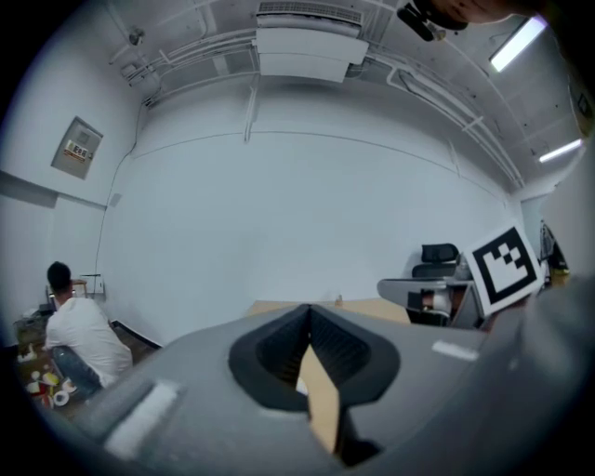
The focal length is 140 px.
depth to the spot at column 359, row 168 = 1.012 m
sensor-to-spot at column 184, row 159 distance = 0.931 m
depth to the spot at column 282, row 140 = 0.994 m
measured depth of the spot at column 248, row 214 = 0.927 m
measured depth of the spot at column 420, row 212 = 1.019 m
depth to the spot at column 366, row 260 = 0.953 m
